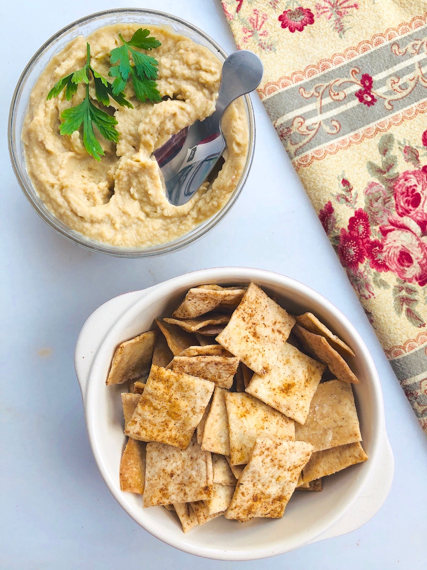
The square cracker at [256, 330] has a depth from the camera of 415 mm.
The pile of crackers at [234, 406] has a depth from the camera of 418 mm.
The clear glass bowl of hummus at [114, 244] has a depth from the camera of 427 mm.
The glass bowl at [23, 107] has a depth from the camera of 441 mm.
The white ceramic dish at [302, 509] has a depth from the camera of 418 mm.
